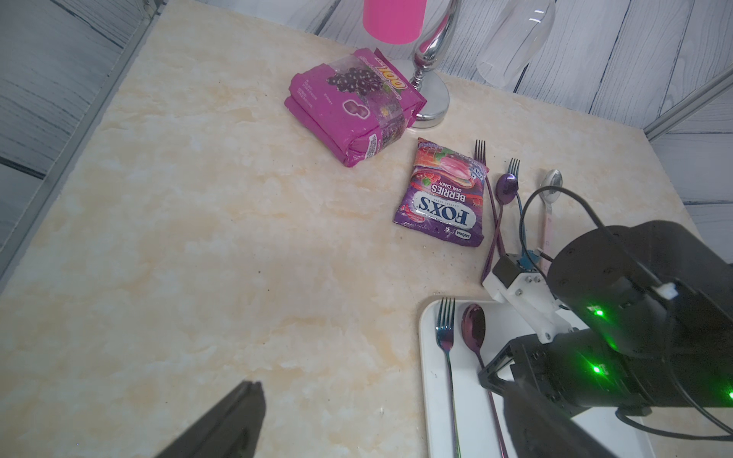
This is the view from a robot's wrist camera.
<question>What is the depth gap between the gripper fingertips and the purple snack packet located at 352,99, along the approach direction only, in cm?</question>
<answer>32.0 cm along the approach axis.</answer>
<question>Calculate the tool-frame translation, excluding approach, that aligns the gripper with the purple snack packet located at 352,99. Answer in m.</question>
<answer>Aligning the claw with the purple snack packet located at 352,99 in the gripper's frame takes 0.026 m left and 0.087 m up.</answer>
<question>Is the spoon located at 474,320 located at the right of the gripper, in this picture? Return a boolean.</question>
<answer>True</answer>
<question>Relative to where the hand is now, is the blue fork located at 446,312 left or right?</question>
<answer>Hmm, right.</answer>
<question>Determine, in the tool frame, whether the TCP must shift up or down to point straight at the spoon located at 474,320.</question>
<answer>In the tool frame, the vertical direction toward the spoon located at 474,320 is down.</answer>
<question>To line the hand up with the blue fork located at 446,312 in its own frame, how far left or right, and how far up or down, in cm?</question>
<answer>The in-plane displacement from the gripper axis to the blue fork located at 446,312 amounts to 9.2 cm right and 13.3 cm down.</answer>
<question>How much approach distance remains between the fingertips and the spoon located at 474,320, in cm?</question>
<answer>The spoon located at 474,320: 17.2 cm.</answer>
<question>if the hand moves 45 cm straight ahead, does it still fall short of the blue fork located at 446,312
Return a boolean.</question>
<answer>False</answer>
